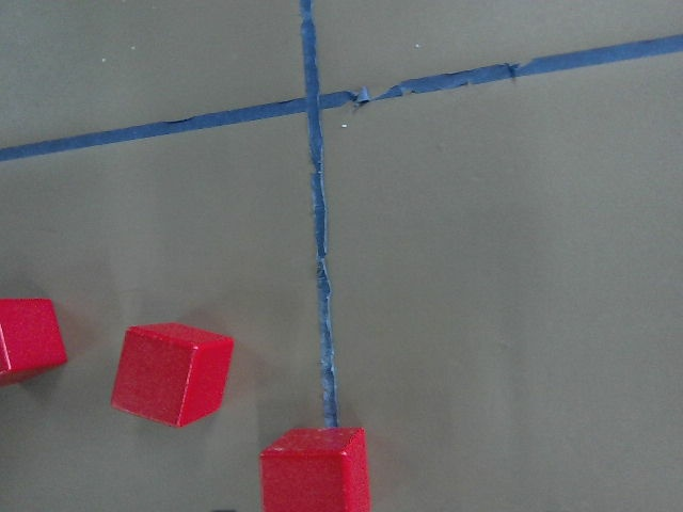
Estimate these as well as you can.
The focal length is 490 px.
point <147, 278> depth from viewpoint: 13.7in.
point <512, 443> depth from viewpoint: 11.3in.
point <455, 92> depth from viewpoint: 12.2in.
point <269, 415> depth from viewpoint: 12.6in.
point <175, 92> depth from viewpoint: 13.9in.
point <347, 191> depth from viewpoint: 12.6in.
